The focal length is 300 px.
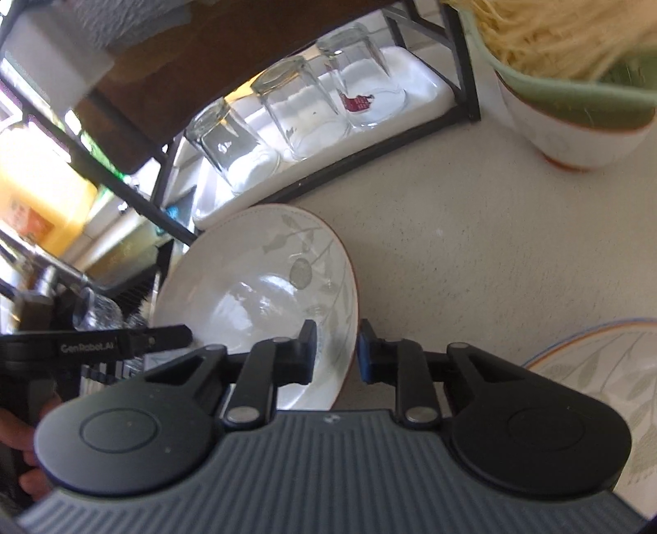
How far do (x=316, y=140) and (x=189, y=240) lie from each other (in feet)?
0.520

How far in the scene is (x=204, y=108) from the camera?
25.5 centimetres

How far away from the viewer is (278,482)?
0.122 feet

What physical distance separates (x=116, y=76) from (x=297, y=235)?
0.737 ft

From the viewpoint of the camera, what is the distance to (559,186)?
167mm

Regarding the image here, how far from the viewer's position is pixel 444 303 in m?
0.170

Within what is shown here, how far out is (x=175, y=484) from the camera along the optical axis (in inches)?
1.31

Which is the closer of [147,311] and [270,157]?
[270,157]

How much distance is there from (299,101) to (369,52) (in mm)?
81

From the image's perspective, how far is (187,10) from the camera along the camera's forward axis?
5.72 inches

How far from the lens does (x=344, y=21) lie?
20.9cm

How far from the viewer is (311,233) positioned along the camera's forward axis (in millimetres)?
181

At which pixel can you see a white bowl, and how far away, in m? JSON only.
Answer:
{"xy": [575, 136], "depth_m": 0.114}

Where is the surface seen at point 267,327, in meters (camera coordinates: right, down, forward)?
(-0.044, 0.050, 0.192)

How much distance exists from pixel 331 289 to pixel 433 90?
0.195 meters

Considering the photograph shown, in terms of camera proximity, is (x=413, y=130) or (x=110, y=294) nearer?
(x=413, y=130)

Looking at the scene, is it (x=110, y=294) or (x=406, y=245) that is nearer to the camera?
(x=406, y=245)

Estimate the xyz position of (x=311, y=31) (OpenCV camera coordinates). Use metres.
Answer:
(-0.020, -0.192, 0.213)
